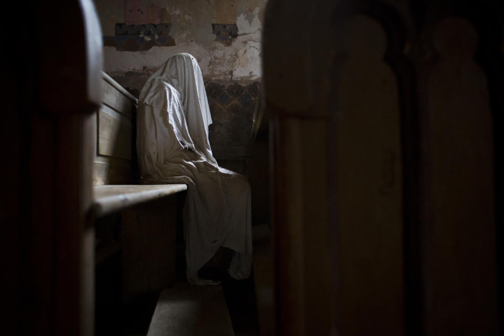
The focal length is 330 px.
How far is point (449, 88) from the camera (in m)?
0.834
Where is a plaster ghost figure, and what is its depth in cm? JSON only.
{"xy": [193, 167], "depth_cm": 178.4}
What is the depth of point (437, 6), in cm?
83.0
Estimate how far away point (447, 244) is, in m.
0.830
